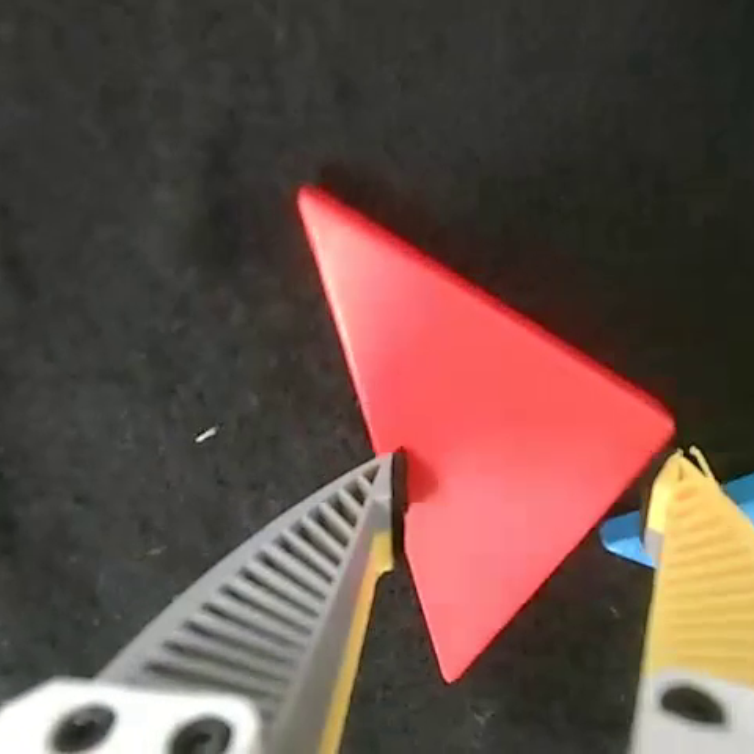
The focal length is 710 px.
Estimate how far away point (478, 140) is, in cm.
10.0
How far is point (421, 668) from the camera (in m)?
0.137
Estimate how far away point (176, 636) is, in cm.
8.5
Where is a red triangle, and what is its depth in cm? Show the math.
Pixel: (522, 435)
Edge pixels: (371, 436), (599, 366)
Size in pixels = sqrt((599 - 371)**2 + (436 - 366)**2) = 239 px
True size ~ 3.7 cm
Depth = focal length * true size / size in pixels = 710 * 3.7 / 239 = 11.0 cm
